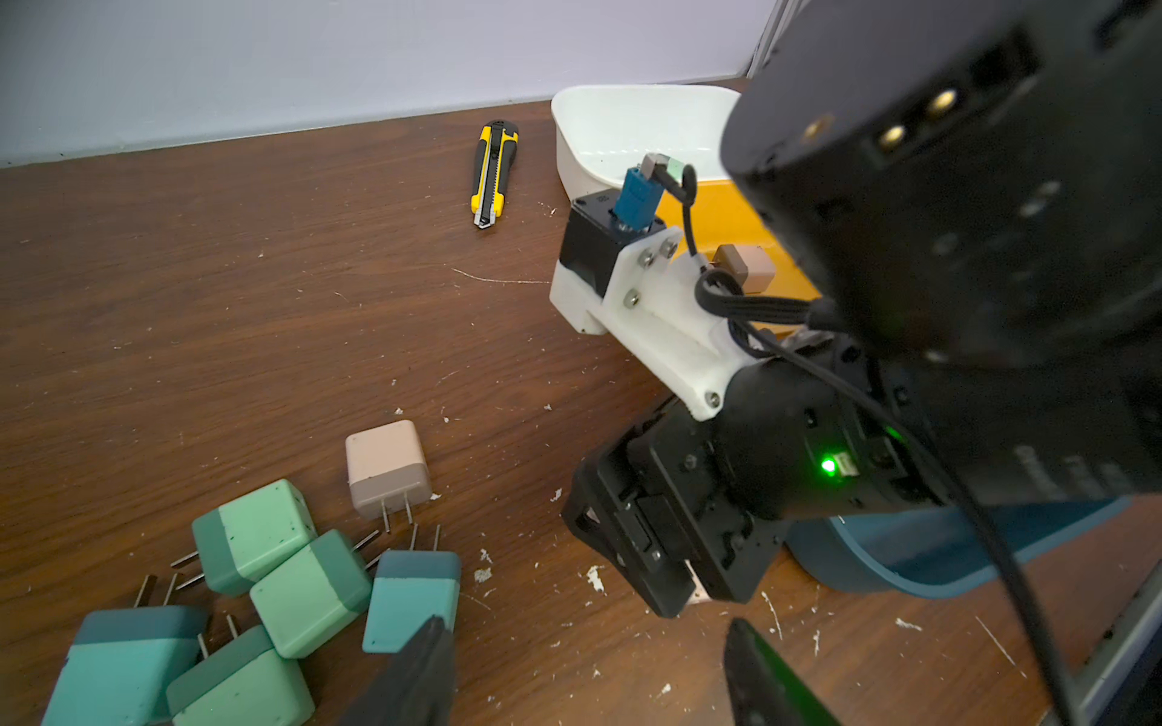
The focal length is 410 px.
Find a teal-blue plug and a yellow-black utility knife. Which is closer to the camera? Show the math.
Teal-blue plug: pixel (417, 578), depth ≈ 21.4 cm
Yellow-black utility knife: pixel (498, 137), depth ≈ 44.0 cm
Comparison: 21.4 < 44.0
Closer: teal-blue plug
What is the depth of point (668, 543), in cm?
15.1
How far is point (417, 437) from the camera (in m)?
0.26
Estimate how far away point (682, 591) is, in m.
0.16
